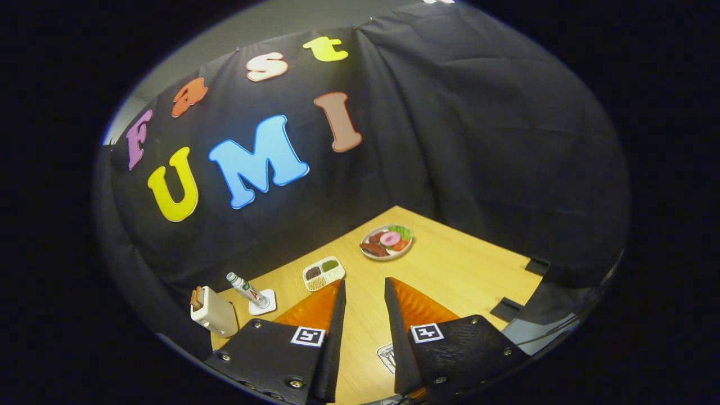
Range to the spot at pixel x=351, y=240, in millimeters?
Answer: 854 millimeters
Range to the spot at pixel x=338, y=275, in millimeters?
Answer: 623 millimeters
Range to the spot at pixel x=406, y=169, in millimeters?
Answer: 914 millimeters
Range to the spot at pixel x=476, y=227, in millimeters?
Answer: 842 millimeters
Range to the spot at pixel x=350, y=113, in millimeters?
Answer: 736 millimeters
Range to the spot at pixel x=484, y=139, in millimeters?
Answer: 596 millimeters
